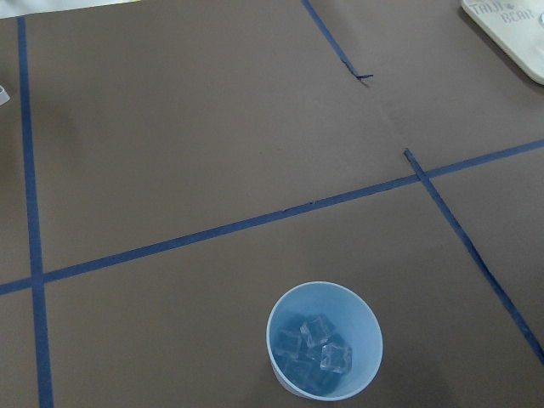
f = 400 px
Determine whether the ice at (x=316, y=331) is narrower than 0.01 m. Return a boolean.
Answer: False
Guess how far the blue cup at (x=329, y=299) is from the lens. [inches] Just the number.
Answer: 11.6
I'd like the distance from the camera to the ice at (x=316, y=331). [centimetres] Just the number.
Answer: 31.4
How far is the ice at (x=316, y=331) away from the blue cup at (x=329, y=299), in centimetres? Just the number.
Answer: 3.6
